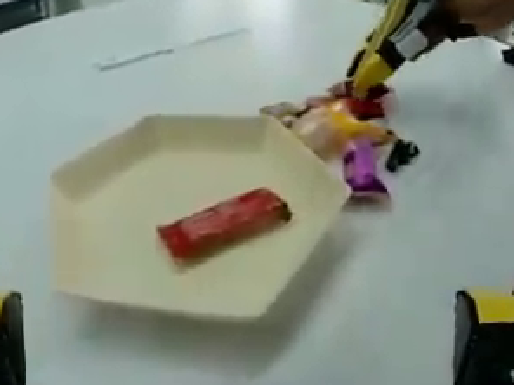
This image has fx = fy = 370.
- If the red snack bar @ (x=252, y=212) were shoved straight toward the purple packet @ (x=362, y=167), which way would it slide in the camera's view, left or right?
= right
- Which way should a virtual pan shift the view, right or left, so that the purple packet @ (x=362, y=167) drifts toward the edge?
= left
